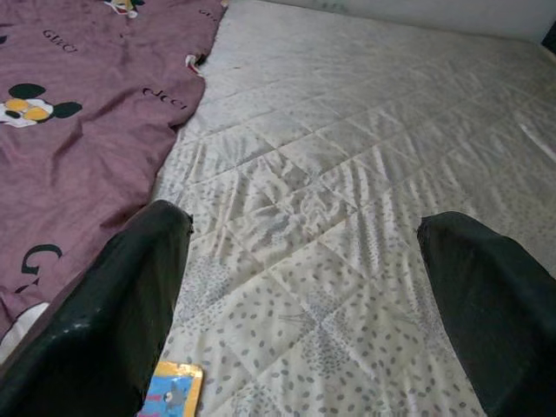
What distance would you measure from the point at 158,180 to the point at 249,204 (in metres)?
0.15

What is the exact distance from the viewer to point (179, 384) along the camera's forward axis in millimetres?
356

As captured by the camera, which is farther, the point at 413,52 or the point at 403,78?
the point at 413,52

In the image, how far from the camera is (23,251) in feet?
1.37

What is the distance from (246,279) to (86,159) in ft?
1.02

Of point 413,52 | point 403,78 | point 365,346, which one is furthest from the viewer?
point 413,52

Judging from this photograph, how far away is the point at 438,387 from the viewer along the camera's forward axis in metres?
0.39

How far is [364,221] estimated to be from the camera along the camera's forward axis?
0.55 meters

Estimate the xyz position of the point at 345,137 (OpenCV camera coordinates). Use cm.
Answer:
(13.4, -13.8, 70.1)

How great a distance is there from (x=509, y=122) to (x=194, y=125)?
0.74 m

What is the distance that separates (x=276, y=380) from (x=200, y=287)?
5.64 inches

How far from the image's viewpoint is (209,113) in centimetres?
69.9

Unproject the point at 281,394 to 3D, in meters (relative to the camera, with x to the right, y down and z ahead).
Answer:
(0.004, 0.197, 0.366)

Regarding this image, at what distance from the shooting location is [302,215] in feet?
1.78

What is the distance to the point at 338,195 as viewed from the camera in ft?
1.91

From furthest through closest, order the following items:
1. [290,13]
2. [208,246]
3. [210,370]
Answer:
[290,13] → [208,246] → [210,370]

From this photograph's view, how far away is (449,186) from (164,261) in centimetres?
65.7

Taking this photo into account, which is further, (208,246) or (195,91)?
(195,91)

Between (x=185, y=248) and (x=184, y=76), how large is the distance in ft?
2.37

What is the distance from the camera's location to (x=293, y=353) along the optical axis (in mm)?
396

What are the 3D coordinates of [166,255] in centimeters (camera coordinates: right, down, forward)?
(-2.5, 1.1, 7.9)

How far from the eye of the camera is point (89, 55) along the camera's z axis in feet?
2.47

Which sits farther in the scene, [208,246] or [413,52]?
[413,52]
